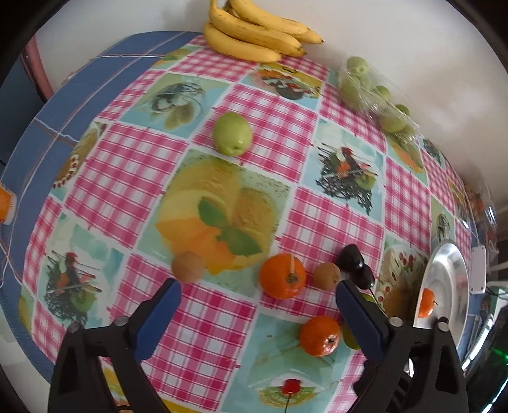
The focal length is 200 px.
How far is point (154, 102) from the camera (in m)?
0.20
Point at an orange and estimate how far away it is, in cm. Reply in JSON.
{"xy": [283, 275], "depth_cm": 13.9}
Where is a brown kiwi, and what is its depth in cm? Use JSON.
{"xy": [187, 266], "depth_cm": 13.8}
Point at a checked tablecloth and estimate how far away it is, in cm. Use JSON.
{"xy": [127, 165], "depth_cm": 17.1}
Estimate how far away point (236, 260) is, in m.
0.17
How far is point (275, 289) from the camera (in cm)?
14.1
